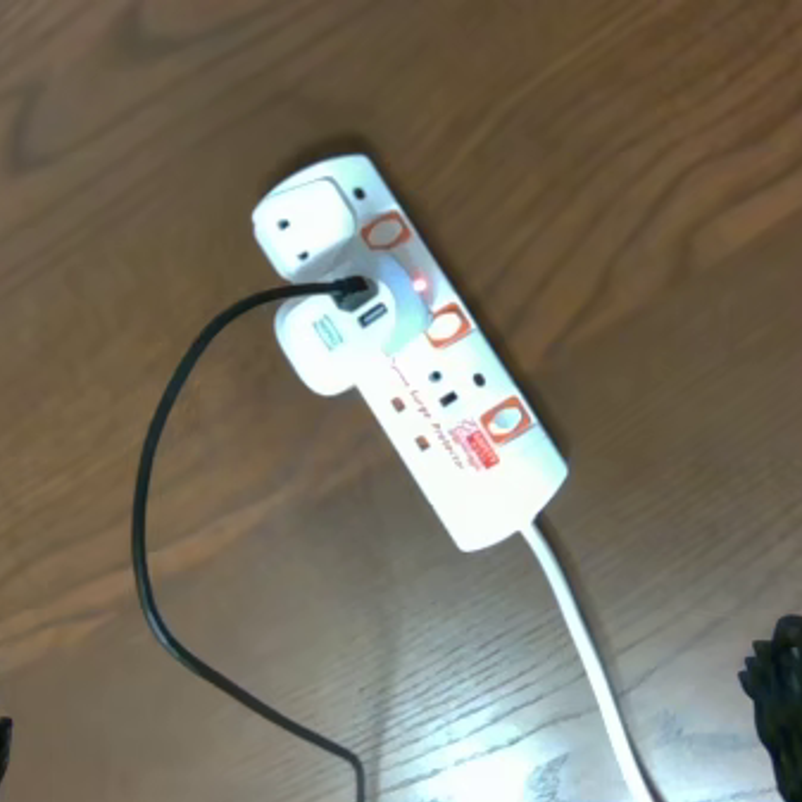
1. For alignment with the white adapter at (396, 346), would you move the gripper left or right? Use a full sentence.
From the hand's current position, the white adapter at (396, 346) is to the right.
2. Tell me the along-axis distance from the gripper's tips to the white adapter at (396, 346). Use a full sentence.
For the fingertips to be even with the white adapter at (396, 346), the arm must advance 0.264 meters.
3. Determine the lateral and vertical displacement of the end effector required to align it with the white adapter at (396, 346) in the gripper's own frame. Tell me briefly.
Move the gripper 0.021 meters right and 0.043 meters down.
